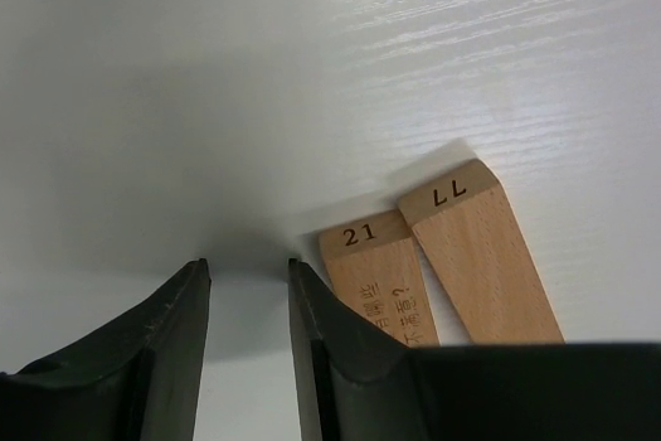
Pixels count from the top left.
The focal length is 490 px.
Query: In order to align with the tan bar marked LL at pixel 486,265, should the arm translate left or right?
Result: right
